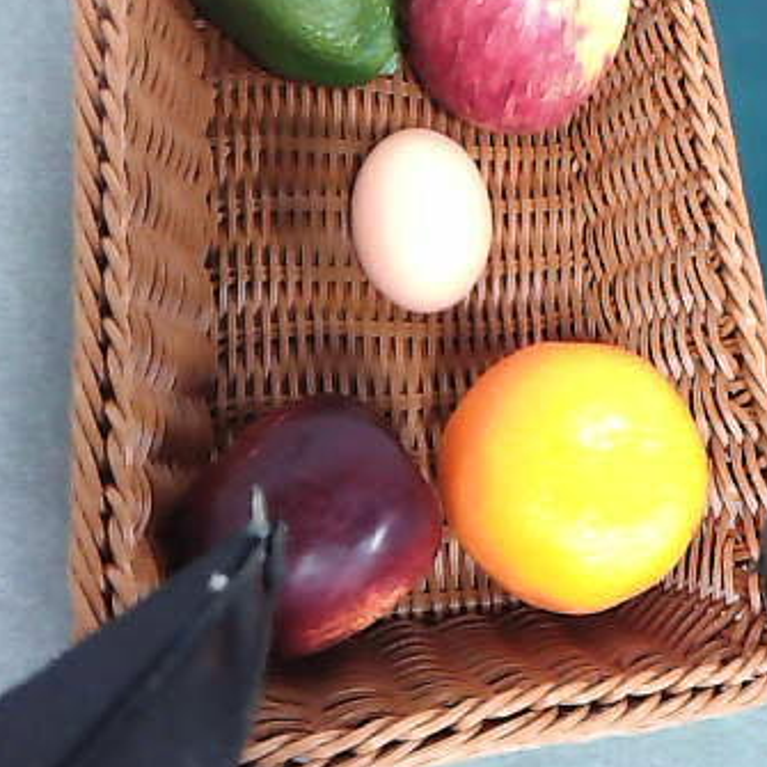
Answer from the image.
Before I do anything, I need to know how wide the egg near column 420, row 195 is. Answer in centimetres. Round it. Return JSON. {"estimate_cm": 4}
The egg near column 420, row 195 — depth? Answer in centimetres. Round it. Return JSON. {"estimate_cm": 31}
